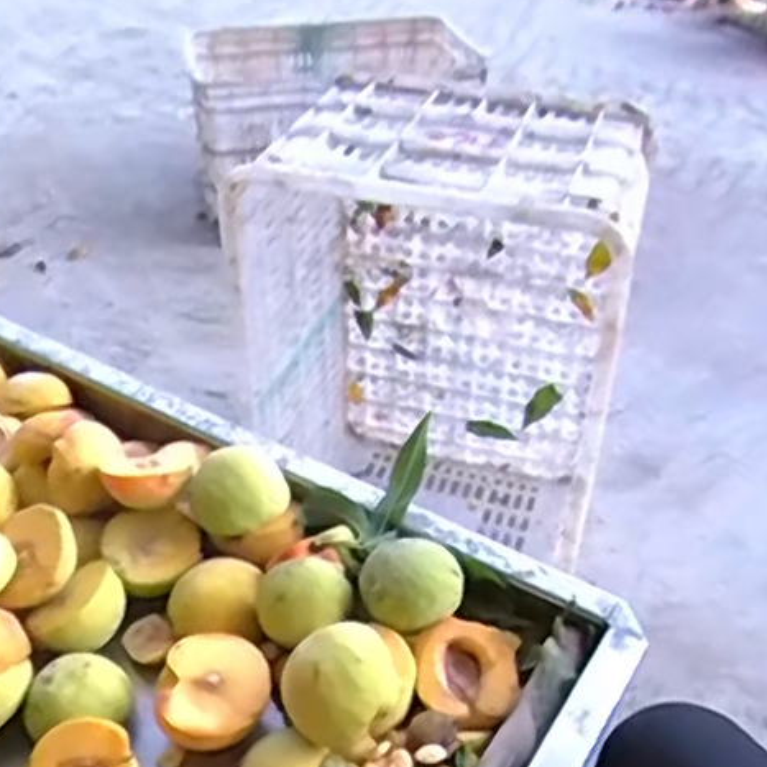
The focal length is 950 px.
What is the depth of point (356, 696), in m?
0.486
